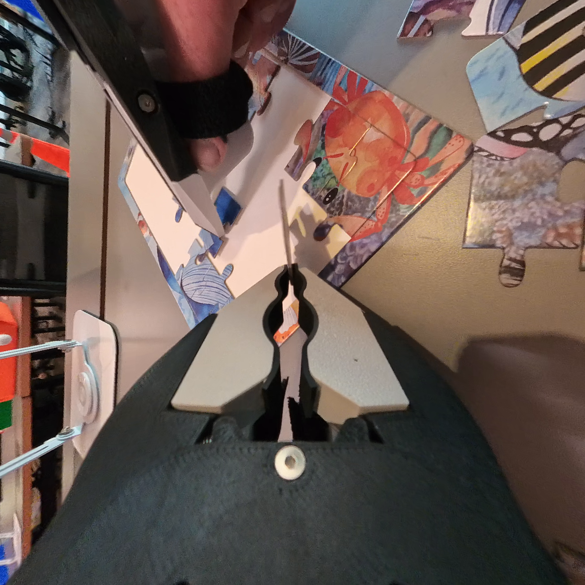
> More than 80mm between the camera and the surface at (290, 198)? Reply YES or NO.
YES
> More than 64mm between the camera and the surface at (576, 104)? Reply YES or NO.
YES
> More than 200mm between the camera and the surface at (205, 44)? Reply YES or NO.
NO
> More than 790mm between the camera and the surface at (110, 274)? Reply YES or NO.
NO
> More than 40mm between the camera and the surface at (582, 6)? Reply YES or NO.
YES
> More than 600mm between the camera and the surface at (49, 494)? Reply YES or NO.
YES
